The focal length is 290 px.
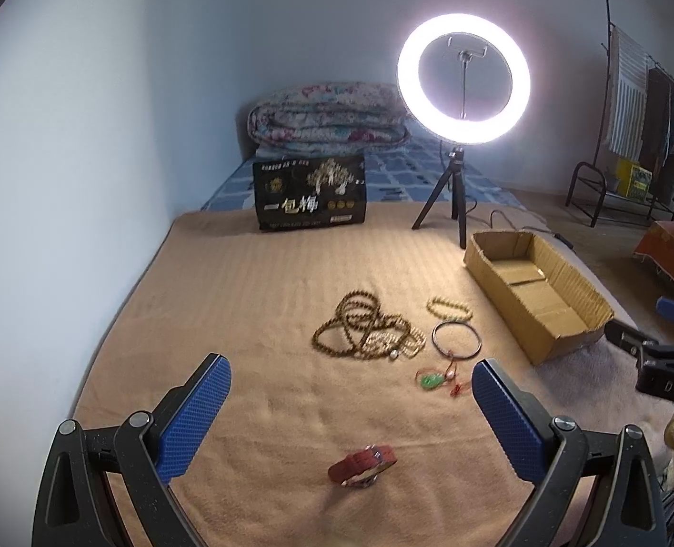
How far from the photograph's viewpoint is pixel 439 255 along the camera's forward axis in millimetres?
542

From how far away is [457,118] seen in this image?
46.7cm

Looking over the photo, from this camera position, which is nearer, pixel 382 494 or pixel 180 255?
pixel 382 494

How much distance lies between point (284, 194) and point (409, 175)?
0.573 metres

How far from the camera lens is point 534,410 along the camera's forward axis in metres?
0.066

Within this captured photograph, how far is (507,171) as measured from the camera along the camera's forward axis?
1.744 m

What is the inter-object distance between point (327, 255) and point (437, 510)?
1.472 feet

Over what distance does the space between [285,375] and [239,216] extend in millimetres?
469

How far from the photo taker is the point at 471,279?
477 mm

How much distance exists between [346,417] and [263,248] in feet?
1.245

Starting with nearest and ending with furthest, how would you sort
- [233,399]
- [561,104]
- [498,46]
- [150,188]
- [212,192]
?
1. [233,399]
2. [498,46]
3. [150,188]
4. [212,192]
5. [561,104]

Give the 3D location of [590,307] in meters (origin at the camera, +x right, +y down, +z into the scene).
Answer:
(0.418, 0.056, 0.348)

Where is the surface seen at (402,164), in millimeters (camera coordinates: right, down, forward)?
(260, -439, 1099)

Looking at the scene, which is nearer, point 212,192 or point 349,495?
point 349,495

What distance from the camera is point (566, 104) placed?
4.487 feet

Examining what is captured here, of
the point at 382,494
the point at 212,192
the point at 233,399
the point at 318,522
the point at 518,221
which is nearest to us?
the point at 318,522

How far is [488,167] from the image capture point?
174.1cm

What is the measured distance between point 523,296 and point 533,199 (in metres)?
1.740

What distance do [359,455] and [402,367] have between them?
14.8 centimetres

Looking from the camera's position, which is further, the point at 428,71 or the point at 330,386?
the point at 428,71

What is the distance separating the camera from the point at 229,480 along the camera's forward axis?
0.749 ft

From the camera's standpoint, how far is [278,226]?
609 millimetres

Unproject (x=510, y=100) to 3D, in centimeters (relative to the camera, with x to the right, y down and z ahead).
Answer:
(32.9, -33.3, 41.7)
